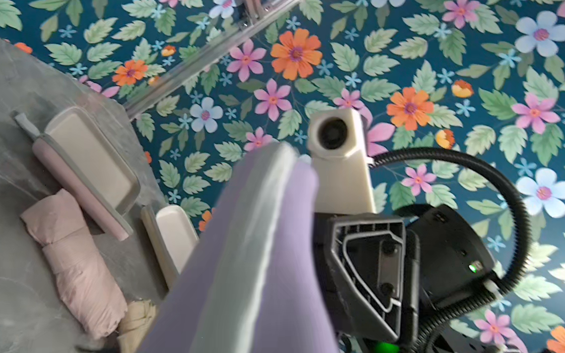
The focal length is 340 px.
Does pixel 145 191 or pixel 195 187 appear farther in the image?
pixel 195 187

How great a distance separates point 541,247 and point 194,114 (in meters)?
0.779

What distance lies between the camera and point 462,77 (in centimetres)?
80.8

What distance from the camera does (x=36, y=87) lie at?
47.5cm

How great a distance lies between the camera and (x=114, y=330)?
1.229ft

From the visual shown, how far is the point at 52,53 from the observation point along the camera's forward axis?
0.551 metres

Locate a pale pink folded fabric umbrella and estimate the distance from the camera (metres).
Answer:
[81,262], 0.340 metres

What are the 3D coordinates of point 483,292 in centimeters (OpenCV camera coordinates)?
(13.9, 7.8, 28.0)

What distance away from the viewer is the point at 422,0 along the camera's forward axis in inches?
32.42

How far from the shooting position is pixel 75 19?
1.726 feet

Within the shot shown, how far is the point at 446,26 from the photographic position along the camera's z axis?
0.815m

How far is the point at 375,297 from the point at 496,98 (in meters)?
0.763

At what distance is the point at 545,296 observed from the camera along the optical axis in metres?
0.772

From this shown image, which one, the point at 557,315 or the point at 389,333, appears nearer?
the point at 389,333

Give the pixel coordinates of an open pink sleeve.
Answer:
[86,162]

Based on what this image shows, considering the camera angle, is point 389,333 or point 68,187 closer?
point 389,333

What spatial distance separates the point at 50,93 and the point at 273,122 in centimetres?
49.3

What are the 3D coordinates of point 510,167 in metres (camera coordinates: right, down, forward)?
(0.445, -0.018, 0.791)

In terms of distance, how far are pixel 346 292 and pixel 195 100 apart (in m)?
0.780
